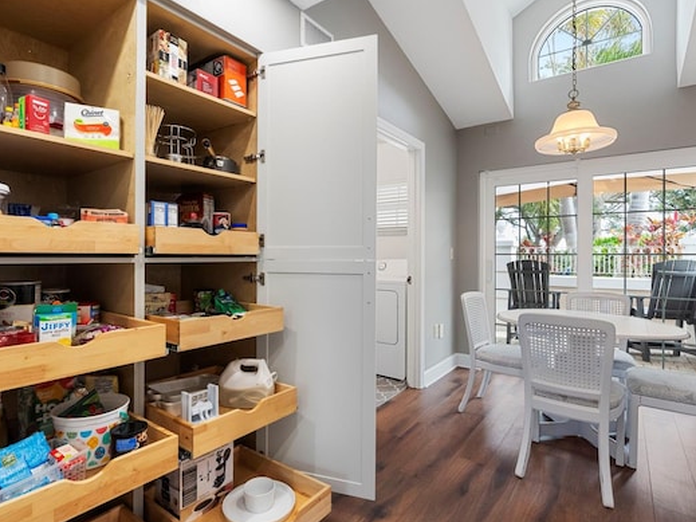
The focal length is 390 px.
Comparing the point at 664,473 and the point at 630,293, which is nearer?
the point at 664,473

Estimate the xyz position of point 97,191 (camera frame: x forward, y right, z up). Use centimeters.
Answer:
(149, -98, 27)

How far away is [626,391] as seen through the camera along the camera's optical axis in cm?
219

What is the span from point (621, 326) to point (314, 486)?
78.3 inches

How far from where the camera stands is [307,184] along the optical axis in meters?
1.73

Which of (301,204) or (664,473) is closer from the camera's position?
(301,204)

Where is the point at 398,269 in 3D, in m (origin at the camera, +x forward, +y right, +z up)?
(3.72, 0.47, -0.07)

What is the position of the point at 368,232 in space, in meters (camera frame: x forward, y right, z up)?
(1.65, 0.08, 0.12)

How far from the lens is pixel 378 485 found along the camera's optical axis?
6.53 ft

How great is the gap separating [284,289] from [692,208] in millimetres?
3391

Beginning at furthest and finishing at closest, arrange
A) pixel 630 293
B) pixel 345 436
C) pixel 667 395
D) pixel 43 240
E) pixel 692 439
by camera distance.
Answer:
pixel 630 293, pixel 692 439, pixel 667 395, pixel 345 436, pixel 43 240

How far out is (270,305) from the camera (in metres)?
1.82

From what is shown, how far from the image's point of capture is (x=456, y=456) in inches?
89.9

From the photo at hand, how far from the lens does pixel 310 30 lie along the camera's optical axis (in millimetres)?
2163

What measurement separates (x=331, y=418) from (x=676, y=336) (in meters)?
1.88

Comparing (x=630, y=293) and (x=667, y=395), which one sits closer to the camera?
(x=667, y=395)

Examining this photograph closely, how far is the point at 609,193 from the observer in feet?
11.7

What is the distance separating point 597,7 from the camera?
12.2ft

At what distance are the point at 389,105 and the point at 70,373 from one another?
105 inches

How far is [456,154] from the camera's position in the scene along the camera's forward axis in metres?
4.15

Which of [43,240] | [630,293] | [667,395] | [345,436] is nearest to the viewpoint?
[43,240]

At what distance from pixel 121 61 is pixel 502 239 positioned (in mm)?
3622

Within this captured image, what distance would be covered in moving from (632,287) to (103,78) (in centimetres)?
405
